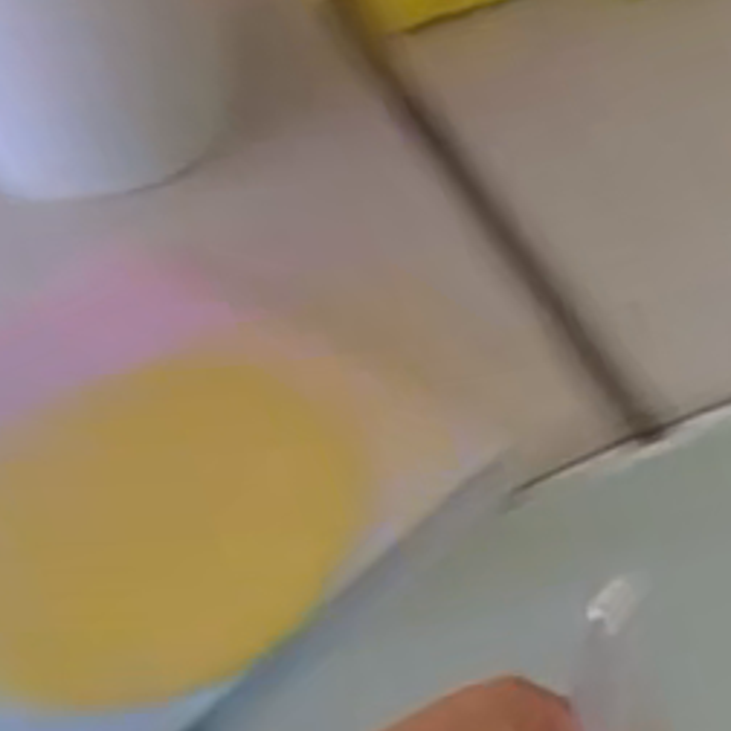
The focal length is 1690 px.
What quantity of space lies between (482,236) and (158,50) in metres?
0.231

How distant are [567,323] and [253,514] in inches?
9.27

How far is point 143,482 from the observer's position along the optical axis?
0.870 meters

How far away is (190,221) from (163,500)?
338 millimetres

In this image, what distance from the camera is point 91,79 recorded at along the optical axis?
1.026 m

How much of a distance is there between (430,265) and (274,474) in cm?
25.3

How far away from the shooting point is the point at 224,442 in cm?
88.0

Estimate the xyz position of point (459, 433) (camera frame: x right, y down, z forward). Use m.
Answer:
(0.047, 0.034, 0.833)

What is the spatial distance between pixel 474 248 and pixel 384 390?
182 millimetres

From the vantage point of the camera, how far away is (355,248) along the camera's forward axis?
1.092 metres

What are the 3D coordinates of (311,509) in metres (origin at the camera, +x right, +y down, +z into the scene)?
(-0.025, 0.069, 0.817)

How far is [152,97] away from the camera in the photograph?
1063 millimetres

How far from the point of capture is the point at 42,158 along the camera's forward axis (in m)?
1.087

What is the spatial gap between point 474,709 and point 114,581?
1.356 feet

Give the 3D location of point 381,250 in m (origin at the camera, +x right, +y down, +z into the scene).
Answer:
(0.011, -0.073, 1.080)

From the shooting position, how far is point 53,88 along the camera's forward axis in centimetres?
103.6

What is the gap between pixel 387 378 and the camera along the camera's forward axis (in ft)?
2.940

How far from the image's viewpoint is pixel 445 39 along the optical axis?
1283 mm
